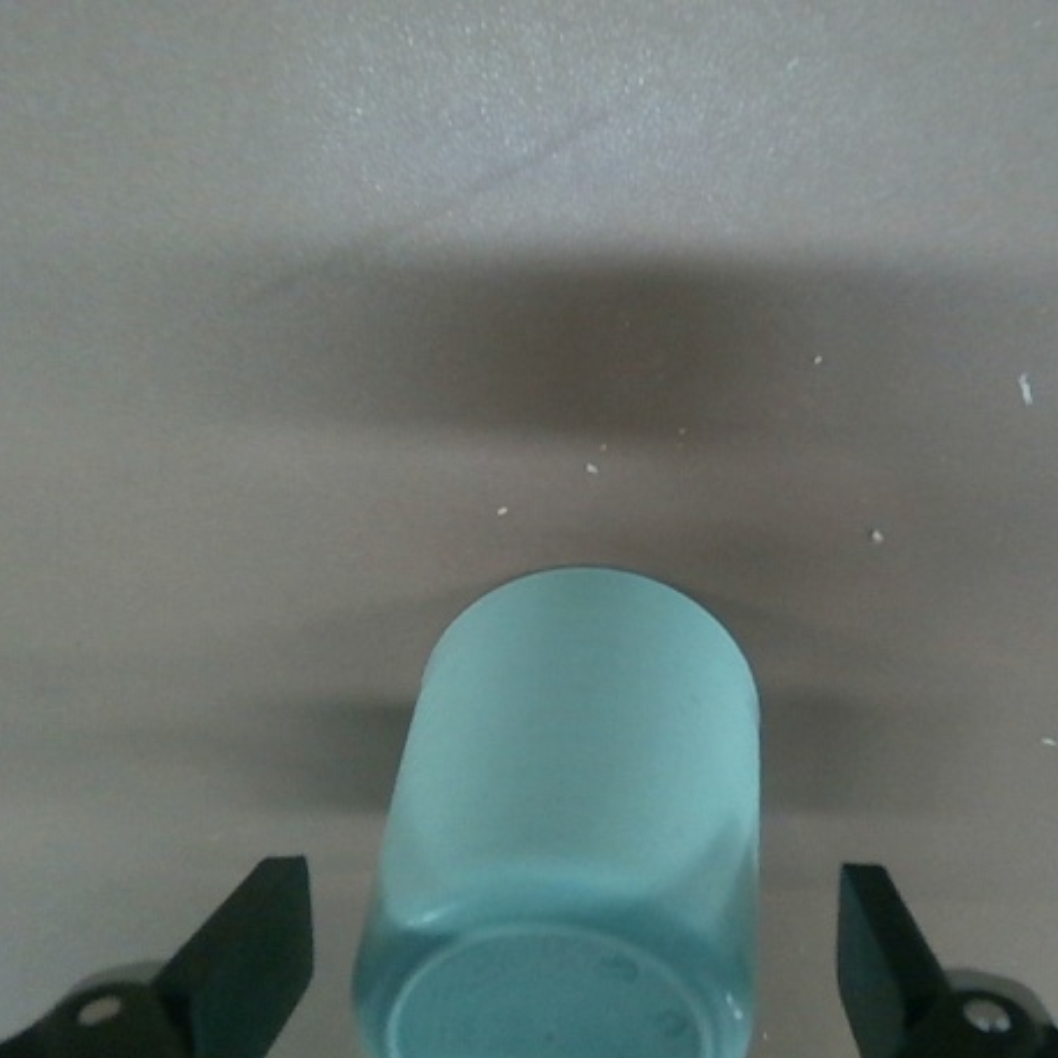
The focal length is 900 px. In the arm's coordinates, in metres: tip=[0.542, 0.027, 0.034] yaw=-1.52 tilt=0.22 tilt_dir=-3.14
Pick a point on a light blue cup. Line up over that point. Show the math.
Light blue cup: pixel (556, 950)
Going straight down, the gripper lands at: (583, 885)
Error right in the image ~ 0.000 m
Error up in the image ~ 0.025 m, after correcting for the viewing angle (in raw pixels, the point is below the landing spot)
Image right, in the arm's axes = (cos(yaw), sin(yaw)) = (cos(-1.52), sin(-1.52)) = (0.051, -0.999)
Image up, in the arm's axes = (-sin(yaw), cos(yaw)) = (0.999, 0.051)
Move = error right * image right + error up * image up = 0.000 * (0.051, -0.999) + 0.025 * (0.999, 0.051) = (0.025, 0.001) m
Goal = tip + move = (0.542, 0.027) + (0.025, 0.001) = (0.567, 0.028) m
Length of the move = sqrt(0.025**2 + 0.001**2) = 0.025 m
Lined up before the move (within 0.02 m)? 0.025 >= 0.02, so no
